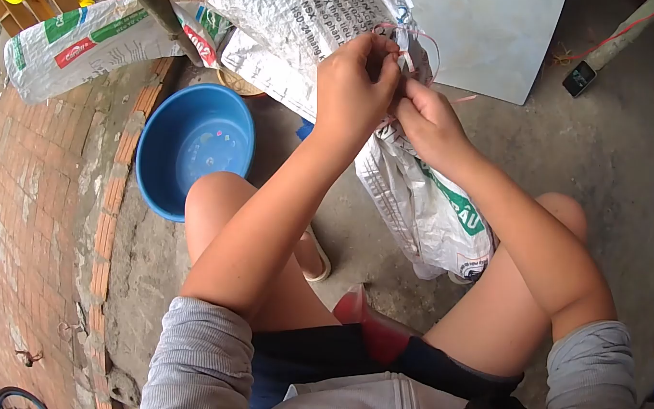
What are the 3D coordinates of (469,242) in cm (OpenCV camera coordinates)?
(19.8, 5.7, 37.9)

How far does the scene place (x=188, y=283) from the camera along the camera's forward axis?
0.284 m

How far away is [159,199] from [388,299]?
79.3cm

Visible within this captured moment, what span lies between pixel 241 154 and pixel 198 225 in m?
0.582

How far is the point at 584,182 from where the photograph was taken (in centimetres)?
71.5

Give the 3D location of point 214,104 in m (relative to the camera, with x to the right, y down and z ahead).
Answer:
(-0.368, -0.313, 0.866)

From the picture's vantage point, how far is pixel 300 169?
0.873ft

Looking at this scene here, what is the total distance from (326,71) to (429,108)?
0.106m

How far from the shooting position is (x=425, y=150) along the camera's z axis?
0.892ft

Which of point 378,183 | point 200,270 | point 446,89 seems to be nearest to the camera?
point 200,270

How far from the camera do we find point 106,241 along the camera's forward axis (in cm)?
81.6

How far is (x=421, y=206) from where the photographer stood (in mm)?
437

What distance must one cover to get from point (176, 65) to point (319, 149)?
0.969m

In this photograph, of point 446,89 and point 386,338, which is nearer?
point 386,338

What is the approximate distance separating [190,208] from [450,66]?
0.785m

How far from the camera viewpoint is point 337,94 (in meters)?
0.244

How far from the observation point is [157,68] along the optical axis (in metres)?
0.884

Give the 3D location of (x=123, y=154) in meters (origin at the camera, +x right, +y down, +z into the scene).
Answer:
(-0.723, -0.154, 0.853)

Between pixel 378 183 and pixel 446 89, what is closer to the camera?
pixel 378 183

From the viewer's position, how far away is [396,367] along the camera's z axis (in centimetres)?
42.3

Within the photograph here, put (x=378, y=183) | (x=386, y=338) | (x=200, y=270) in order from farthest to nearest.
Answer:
(x=386, y=338) > (x=378, y=183) > (x=200, y=270)

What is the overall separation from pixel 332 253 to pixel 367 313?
320mm
